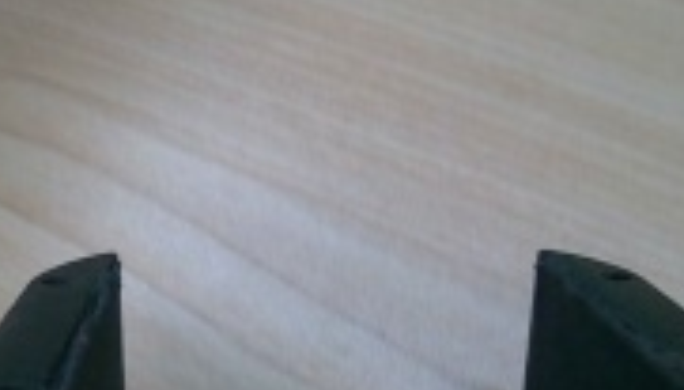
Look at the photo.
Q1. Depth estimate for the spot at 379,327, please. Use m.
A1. Looks like 0.124 m.

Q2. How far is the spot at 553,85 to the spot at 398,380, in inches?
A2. 2.5 in or so.

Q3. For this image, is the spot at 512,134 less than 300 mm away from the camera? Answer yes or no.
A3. yes

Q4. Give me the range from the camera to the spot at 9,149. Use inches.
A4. The spot at 9,149 sits about 5.6 in away.

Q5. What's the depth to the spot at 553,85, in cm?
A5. I'd estimate 15.2 cm.

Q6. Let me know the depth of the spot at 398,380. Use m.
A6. 0.119 m, roughly.

